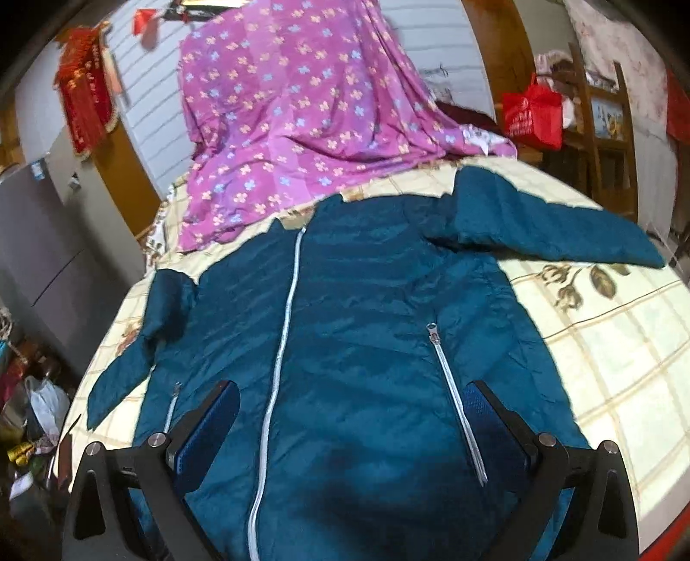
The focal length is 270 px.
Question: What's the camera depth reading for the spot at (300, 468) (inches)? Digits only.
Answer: 7

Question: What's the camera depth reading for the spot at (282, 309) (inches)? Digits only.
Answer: 15

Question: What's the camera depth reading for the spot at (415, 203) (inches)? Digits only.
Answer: 18

